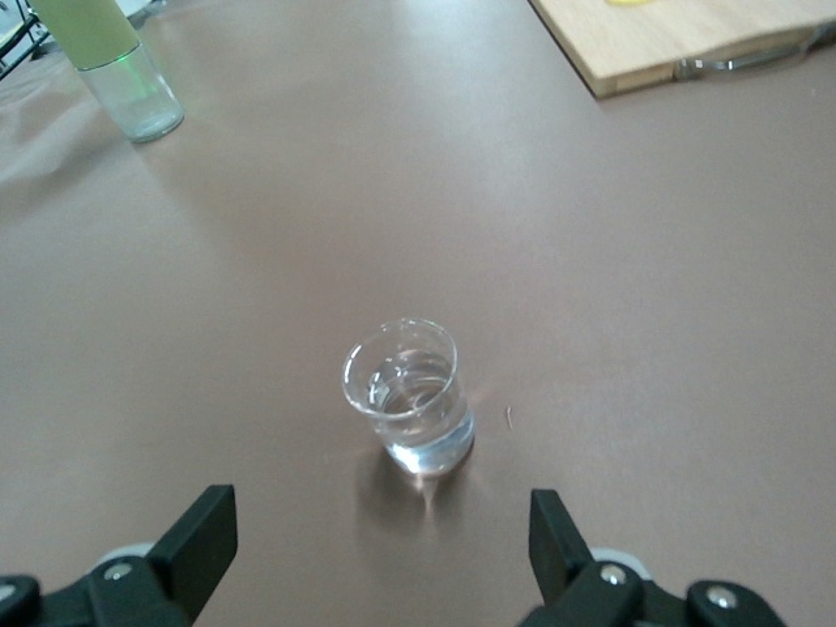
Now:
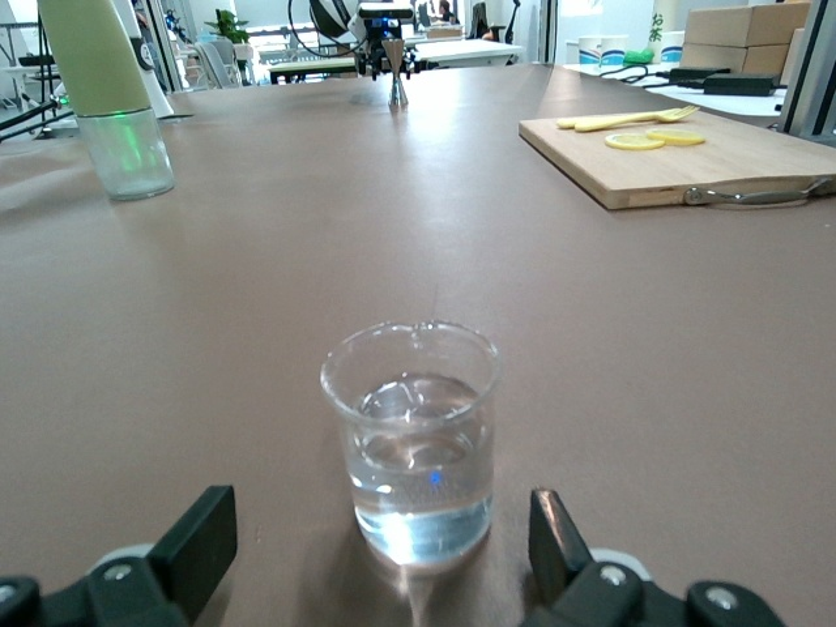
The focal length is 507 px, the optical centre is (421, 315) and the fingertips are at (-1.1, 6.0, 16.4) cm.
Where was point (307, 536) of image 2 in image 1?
[352, 459]
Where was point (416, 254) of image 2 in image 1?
[417, 180]
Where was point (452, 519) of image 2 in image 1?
[445, 441]
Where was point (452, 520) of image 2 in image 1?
[445, 442]
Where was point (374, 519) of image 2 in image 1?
[394, 450]
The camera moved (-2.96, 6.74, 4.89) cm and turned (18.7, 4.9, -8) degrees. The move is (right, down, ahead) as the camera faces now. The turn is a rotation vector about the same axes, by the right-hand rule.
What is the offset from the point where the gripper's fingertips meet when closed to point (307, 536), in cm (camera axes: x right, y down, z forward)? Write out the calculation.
Same point in image 1: (352, 459)
Lens distortion: small
Without the rotation = (352, 459) rotated by (-18.7, -4.9, 8) degrees = (255, 651)
Shift in y = 651 − 536 = 115 px
Pixels from centre = 651 − 315 = 336 px
Depth = (focal length × move down − pixels from centre × move ahead) ÷ shift = (507 × 6.74 − 336 × 4.89) ÷ 115 = (3417.18 − 1643.04) ÷ 115 = 1774.14 ÷ 115 = 15.4 cm
Right of the camera = (x − centre x) × depth ÷ focal length = (307 − 421) × 15.4 ÷ 507 = -3.5 cm
Down from the camera = (y − centre y) × depth ÷ focal length = (536 − 315) × 15.4 ÷ 507 = 6.7 cm
From the fingertips = (right, down, depth) − fingertips = (-3.5, 6.7, 15.4) − (-1.1, 6.0, 16.4) = (-2.4, 0.7, -1.0) cm
Between the fingers? maybe
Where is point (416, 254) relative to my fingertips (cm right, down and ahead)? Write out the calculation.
Same point in image 1: (417, 180)
Lens distortion: small
Without the rotation = (417, 180) rotated by (-18.7, -4.9, 8) degrees = (381, 346)
Shift in y = 346 − 254 = 92 px
Pixels from centre = 346 − 315 = 31 px
Depth = (focal length × move down − pixels from centre × move ahead) ÷ shift = (507 × 6.74 − 31 × 4.89) ÷ 92 = (3417.18 − 151.59) ÷ 92 = 3265.59 ÷ 92 = 35.5 cm
Right of the camera = (x − centre x) × depth ÷ focal length = (416 − 421) × 35.5 ÷ 507 = -0.4 cm
Down from the camera = (y − centre y) × depth ÷ focal length = (254 − 315) × 35.5 ÷ 507 = -4.3 cm
From the fingertips = (right, down, depth) − fingertips = (-0.4, -4.3, 35.5) − (-1.1, 6.0, 16.4) = (0.7, -10.3, 19.1) cm
Between the fingers? no
